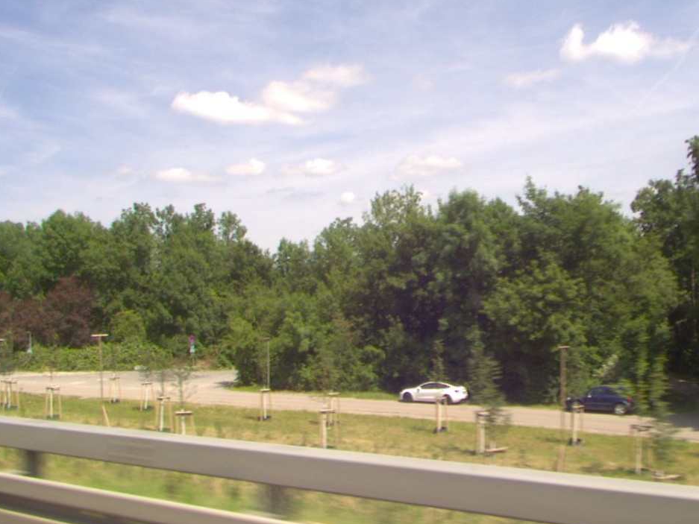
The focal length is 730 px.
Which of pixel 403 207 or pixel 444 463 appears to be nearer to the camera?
pixel 444 463

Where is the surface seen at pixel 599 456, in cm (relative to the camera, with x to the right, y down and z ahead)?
(1137, 848, 3193)

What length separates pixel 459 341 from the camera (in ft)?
166

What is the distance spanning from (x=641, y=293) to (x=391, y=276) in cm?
1790

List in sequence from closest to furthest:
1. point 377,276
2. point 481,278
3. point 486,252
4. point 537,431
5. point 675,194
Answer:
point 537,431, point 486,252, point 481,278, point 377,276, point 675,194

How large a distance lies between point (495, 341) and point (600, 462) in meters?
20.5

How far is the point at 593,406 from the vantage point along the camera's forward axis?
138 ft

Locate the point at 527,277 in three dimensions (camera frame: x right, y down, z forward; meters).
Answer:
(11.58, 0.96, 46.77)

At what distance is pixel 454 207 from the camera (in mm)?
49604

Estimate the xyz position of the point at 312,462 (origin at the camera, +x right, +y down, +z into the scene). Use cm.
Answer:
(-129, 687, 2579)

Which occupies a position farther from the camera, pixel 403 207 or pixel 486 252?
pixel 403 207

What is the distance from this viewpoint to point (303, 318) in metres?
60.5

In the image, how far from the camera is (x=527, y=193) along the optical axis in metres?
53.6

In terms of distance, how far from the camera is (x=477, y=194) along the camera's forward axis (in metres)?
49.7

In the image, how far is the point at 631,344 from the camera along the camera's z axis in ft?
156

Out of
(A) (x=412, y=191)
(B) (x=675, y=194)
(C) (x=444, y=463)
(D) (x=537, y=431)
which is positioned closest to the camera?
(C) (x=444, y=463)

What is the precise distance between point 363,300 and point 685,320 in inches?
1228

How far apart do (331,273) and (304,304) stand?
3.49 m

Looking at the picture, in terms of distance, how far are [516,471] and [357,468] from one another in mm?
5993

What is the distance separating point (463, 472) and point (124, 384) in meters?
47.6

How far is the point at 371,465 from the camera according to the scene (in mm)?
27306

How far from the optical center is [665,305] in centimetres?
5007

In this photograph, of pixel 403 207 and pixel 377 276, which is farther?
pixel 403 207
